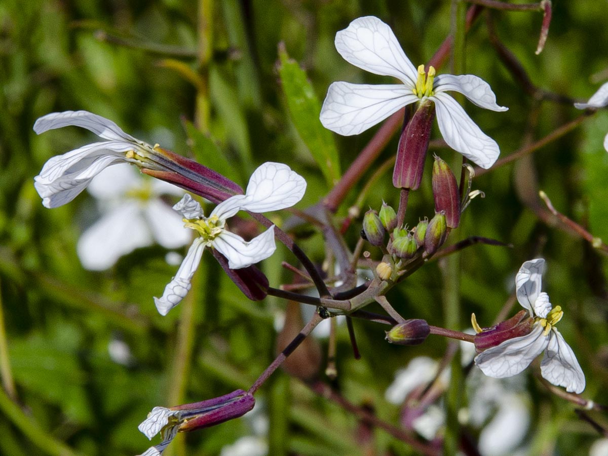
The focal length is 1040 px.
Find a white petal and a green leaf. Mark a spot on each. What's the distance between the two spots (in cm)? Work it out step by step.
White petal: pixel (82, 121), depth: about 12.5 cm
Green leaf: pixel (309, 116), depth: about 16.1 cm
Difference in the image plane: about 2.8 cm
Depth difference = 16.1 - 12.5 = 3.6 cm
Straight-line distance = sqrt(difference in the image plane^2 + depth difference^2) = sqrt(2.8^2 + 3.6^2) = 4.6 cm
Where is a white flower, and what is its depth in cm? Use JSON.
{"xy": [413, 88], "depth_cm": 13.0}
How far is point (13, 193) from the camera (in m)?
0.23
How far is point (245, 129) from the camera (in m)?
0.20
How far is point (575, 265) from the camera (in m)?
0.23
